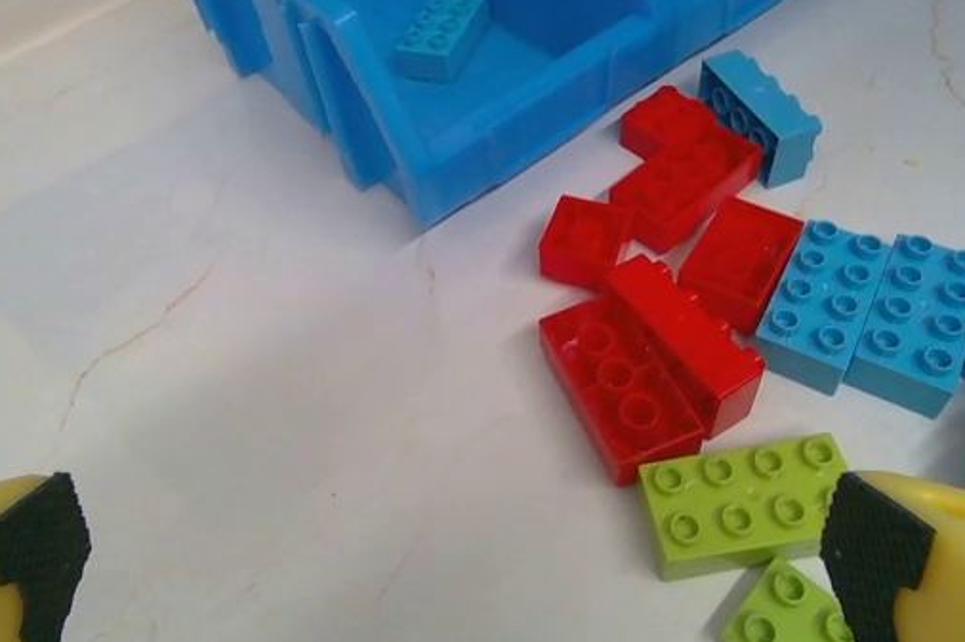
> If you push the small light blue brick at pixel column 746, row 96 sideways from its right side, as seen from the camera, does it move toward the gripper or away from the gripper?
toward the gripper
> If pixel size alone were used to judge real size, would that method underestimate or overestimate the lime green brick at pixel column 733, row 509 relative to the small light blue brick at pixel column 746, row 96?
overestimate
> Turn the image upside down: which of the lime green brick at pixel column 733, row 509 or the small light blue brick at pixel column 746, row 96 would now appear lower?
the small light blue brick
